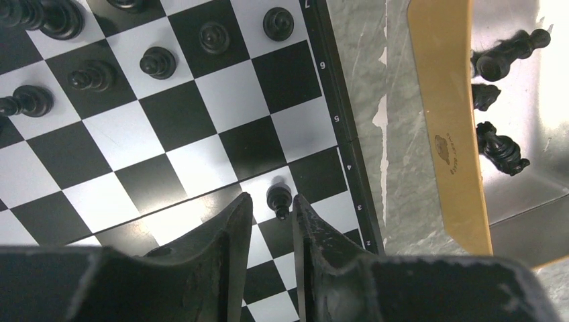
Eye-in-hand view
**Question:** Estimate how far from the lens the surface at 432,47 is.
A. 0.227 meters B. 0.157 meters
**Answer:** B

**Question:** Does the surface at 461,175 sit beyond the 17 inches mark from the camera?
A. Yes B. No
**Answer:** B

